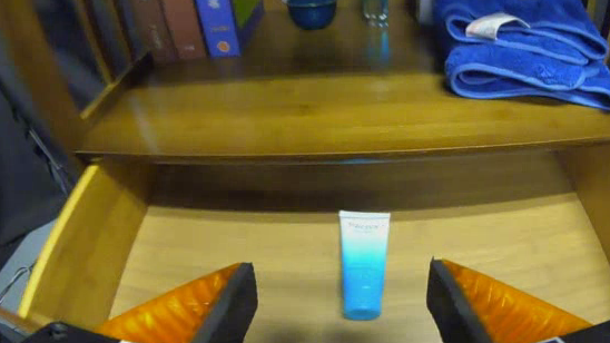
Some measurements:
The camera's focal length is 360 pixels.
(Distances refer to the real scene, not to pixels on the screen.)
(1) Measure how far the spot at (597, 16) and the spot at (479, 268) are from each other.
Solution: 31.9 centimeters
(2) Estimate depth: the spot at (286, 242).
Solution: 34.7 centimeters
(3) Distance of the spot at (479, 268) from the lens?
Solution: 29.2 centimeters
